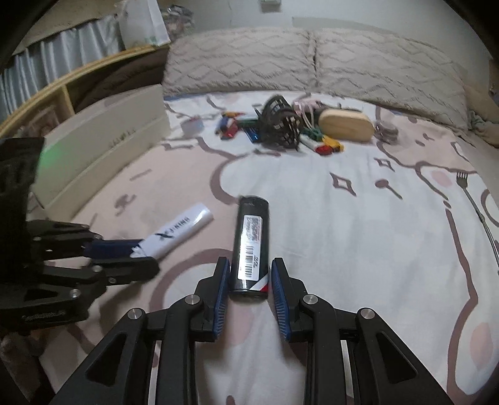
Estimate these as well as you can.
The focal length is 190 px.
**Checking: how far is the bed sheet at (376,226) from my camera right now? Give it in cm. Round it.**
I'd say 14 centimeters.

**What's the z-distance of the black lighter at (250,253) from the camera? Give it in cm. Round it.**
The camera is 12 centimeters from the black lighter at (250,253).

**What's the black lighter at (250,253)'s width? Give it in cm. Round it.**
2 centimeters wide.

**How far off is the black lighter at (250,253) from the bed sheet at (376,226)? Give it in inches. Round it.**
The distance is about 4 inches.

